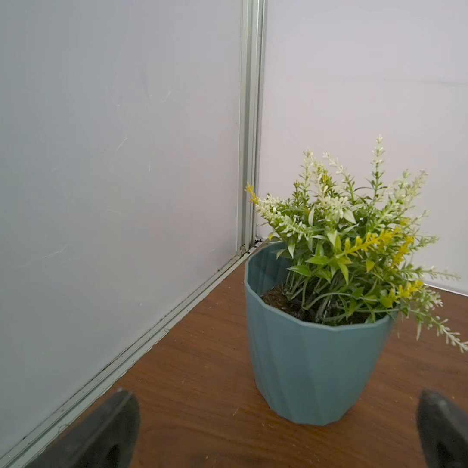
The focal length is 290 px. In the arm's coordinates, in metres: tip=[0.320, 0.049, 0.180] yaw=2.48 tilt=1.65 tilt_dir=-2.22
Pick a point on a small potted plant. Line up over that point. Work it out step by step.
Small potted plant: pixel (308, 359)
Going straight down, the gripper lands: below the picture
Offset right in the picture ≈ 0.032 m
Offset up in the picture ≈ 0.095 m
Picture right, in the arm's axes = (cos(yaw), sin(yaw)) = (cos(2.48), sin(2.48)) = (-0.789, 0.614)
Picture up, in the arm's axes = (-sin(yaw), cos(yaw)) = (-0.614, -0.789)
Move = offset right × picture right + offset up × picture up = 0.032 × (-0.789, 0.614) + 0.095 × (-0.614, -0.789) = (-0.084, -0.055) m
New position = tip + move = (0.320, 0.049) + (-0.084, -0.055) = (0.236, -0.006) m
Length of the move = √((-0.084)² + (-0.055)²) = 0.100 m
Lined up already (within 0.02 m)? 0.100 ≥ 0.02, so no
